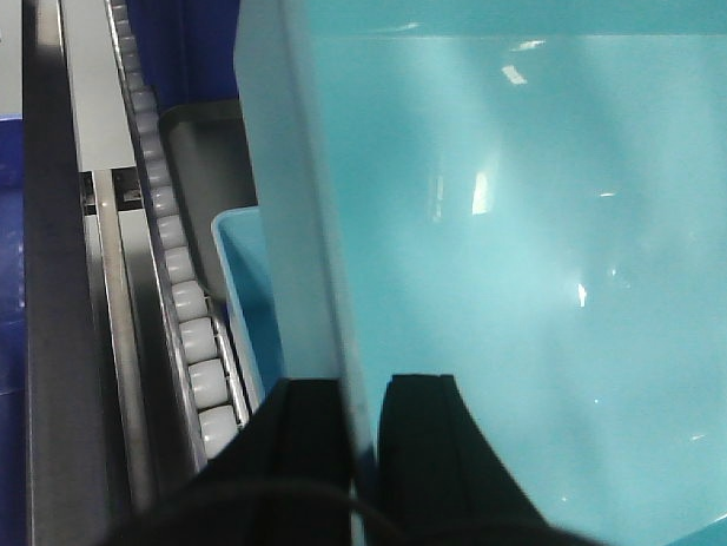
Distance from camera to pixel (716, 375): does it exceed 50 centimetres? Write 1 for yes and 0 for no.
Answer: 0
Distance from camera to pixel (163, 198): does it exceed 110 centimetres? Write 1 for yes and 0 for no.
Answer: 0
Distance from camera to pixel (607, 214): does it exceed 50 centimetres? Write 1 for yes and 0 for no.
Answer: 0
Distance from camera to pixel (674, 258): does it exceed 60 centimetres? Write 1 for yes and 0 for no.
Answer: 0
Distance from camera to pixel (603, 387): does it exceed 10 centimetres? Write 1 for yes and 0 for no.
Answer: 1
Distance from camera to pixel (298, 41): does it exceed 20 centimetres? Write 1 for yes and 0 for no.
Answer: 0
